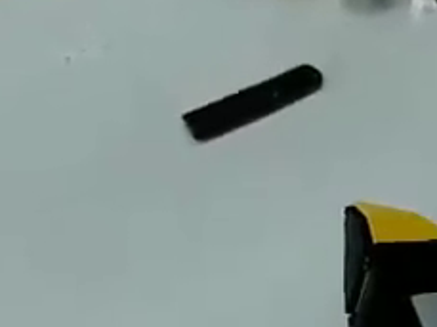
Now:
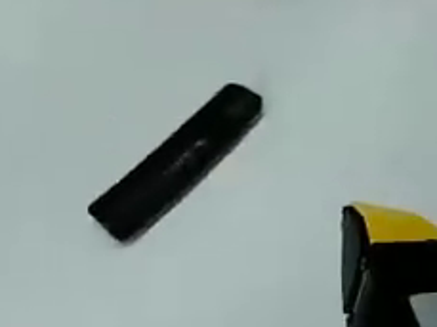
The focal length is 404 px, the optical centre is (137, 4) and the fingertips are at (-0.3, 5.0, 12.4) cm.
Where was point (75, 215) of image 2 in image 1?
[171, 121]
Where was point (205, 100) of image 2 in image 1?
[285, 70]
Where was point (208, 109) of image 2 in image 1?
[285, 76]
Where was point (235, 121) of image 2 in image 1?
[302, 86]
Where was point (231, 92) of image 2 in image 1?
[304, 70]
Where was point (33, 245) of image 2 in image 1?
[132, 134]
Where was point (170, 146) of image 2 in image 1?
[252, 90]
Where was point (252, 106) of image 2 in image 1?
[315, 81]
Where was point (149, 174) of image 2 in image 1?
[232, 103]
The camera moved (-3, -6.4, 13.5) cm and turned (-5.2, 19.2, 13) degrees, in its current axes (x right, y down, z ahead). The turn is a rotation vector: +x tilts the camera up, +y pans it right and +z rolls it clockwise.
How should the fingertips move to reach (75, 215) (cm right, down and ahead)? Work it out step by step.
In image 1: (171, 121)
Lens distortion: too large to triangulate
Estimated depth ≈ 26.1 cm
Right of the camera ≈ -4.5 cm
Down from the camera ≈ 15.2 cm
From the fingertips = (right, down, depth) - fingertips = (-4.5, 15.2, 26.1) - (-0.3, 5.0, 12.4) = (-4.2, 10.2, 13.7) cm
Between the fingers? no
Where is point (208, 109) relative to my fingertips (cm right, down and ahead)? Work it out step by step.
In image 1: (285, 76)
Lens distortion: noticeable, but triangulation still works here
Corrected for the turn = (285, 76) rotated by (5.2, -19.2, -13) degrees = (151, 17)
Parallax in y = 17 - 109 = -92 px
Pixels from centre = 17 - 4 = 13 px
Depth = (focal length × move down - pixels from centre × move ahead) / parallax = (404 × (-6.4) - 13 × 13.5) / (-92) = (-2585.6 - 175.5) / (-92) = -2761.1 / (-92) = 30.0 cm
Right of the camera ≈ 5.5 cm
Down from the camera ≈ 8.1 cm
From the fingertips = (right, down, depth) - fingertips = (5.5, 8.1, 30.0) - (-0.3, 5.0, 12.4) = (5.8, 3.1, 17.6) cm
Between the fingers? no
